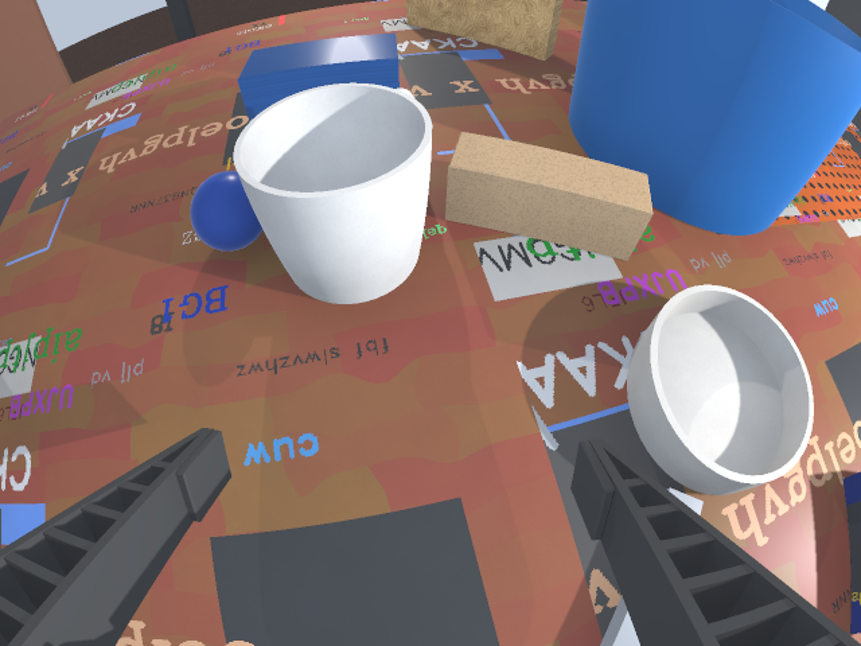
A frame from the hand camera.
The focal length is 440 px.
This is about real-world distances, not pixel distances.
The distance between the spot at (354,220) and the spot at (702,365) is 17 centimetres.
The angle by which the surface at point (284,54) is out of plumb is 90 degrees.
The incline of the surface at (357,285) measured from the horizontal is 84 degrees.
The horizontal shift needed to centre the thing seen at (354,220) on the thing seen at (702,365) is 20 centimetres.
